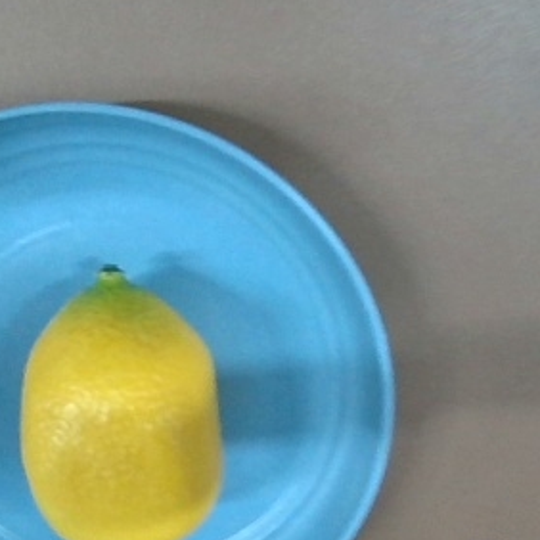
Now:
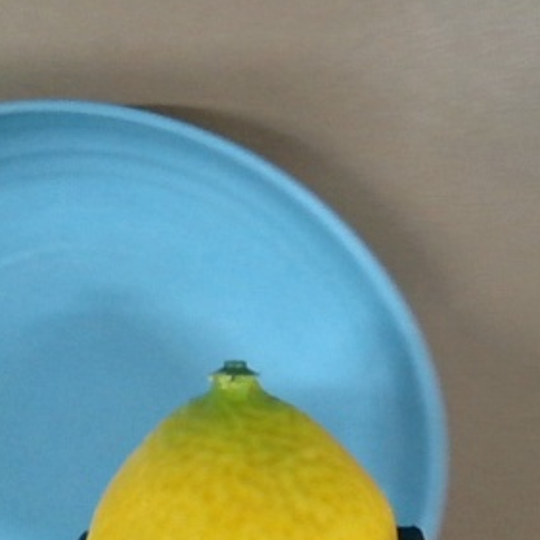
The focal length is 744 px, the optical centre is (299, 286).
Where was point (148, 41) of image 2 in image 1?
[123, 50]
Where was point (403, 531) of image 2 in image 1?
on the gripper
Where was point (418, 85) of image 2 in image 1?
[349, 68]
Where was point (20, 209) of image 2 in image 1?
[30, 197]
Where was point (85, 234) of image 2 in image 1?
[85, 213]
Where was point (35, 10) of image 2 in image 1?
[30, 33]
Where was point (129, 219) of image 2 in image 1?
[119, 198]
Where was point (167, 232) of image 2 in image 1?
[151, 206]
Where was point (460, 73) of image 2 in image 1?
[383, 55]
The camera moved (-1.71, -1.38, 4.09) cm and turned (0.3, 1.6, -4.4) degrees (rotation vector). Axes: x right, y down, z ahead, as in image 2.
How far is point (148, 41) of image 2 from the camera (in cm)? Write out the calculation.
In image 1: (123, 50)
Lens distortion: small
With the camera's turn undone = (123, 50) rotated by (-0.3, -1.6, 4.4) degrees = (120, 39)
Shift in x = 120 - 148 = -28 px
Pixels from centre = 120 - 299 = -179 px
Depth = (focal length * move right - pixels from centre * move ahead) / shift = (744 * (-1.71) - (-179) * 4.09) / (-28) = (-1272.24 - (-732.11)) / (-28) = -540.13 / (-28) = 19.3 cm
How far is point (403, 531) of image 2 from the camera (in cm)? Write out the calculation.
In image 1: it moves with the camera, so can't triangulate
Estimated depth ~ 15.5 cm
